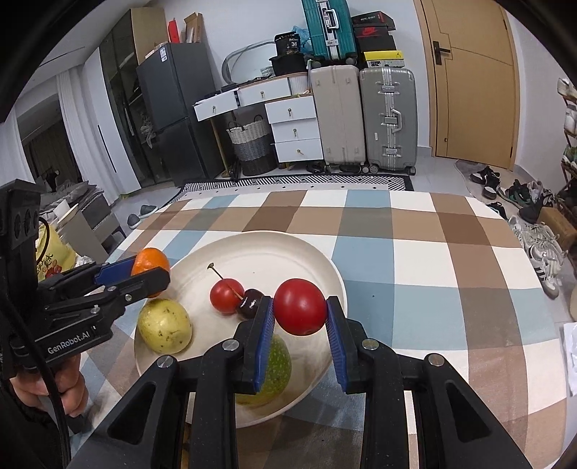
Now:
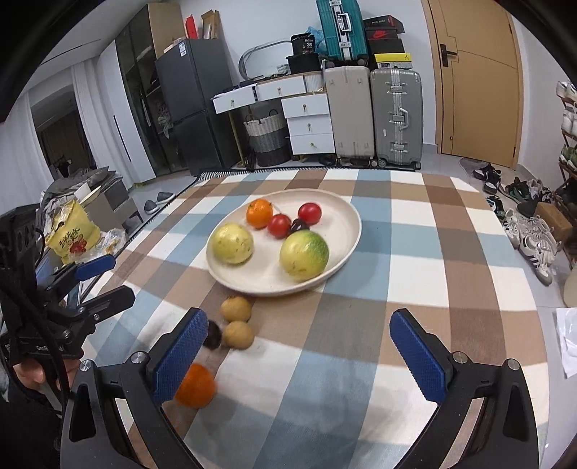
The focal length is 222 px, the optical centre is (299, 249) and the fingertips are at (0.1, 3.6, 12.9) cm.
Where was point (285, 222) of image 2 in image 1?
[232, 293]
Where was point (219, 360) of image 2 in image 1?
out of view
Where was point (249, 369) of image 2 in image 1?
out of view
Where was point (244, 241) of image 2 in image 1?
[171, 334]
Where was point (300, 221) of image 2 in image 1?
[254, 295]
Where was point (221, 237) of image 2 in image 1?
[144, 324]
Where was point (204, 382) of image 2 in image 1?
out of view
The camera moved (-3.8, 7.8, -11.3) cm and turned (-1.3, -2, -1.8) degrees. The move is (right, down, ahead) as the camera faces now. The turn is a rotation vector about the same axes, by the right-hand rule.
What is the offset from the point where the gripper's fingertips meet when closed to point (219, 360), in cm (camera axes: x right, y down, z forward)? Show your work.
Match in image 1: out of view, so can't triangulate
Depth ≈ 20.7 cm
Right of the camera ≈ -8.6 cm
Down from the camera ≈ 12.0 cm
From the fingertips = (right, down, depth) − fingertips = (-8.6, 12.0, 20.7) − (0.1, 3.6, 12.9) = (-8.7, 8.4, 7.8) cm
Between the fingers? no
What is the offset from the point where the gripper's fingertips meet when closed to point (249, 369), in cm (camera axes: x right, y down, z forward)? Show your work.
Match in image 1: out of view, so can't triangulate
Depth ≈ 19.6 cm
Right of the camera ≈ -5.0 cm
Down from the camera ≈ 12.0 cm
From the fingertips = (right, down, depth) − fingertips = (-5.0, 12.0, 19.6) − (0.1, 3.6, 12.9) = (-5.1, 8.4, 6.7) cm
Between the fingers? no
